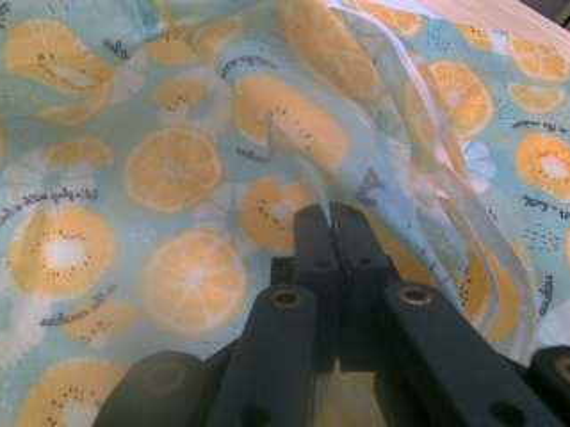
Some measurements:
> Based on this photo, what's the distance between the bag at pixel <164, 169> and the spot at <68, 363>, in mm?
Roughly 92 mm.
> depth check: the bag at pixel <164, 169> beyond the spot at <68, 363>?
Yes.
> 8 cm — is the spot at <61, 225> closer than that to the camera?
No.
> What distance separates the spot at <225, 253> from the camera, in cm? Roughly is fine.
Roughly 18 cm.
